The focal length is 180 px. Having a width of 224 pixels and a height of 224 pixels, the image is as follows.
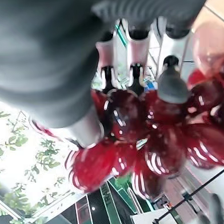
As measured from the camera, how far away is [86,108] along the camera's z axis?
3.16 inches

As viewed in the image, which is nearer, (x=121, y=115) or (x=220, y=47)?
(x=121, y=115)

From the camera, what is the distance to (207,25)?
0.527ft

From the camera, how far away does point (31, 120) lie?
0.330ft

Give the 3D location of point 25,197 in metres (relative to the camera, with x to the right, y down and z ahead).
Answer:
(-0.394, 0.387, 0.792)

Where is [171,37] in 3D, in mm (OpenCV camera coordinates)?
(34, -42, 105)

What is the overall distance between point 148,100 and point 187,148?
1.56 inches

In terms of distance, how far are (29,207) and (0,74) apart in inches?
37.60

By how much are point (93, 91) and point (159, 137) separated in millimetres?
55

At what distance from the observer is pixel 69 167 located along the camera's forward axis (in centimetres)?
11.2

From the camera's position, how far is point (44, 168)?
0.796 meters

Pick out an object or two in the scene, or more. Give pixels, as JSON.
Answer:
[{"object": "grapes", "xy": [175, 140]}]

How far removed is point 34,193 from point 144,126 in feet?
2.836

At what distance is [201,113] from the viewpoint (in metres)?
0.126

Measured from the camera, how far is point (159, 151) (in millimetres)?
109

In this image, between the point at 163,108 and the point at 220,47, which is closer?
the point at 163,108

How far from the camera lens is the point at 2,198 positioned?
76.6 centimetres

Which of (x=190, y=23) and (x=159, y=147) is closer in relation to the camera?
(x=190, y=23)
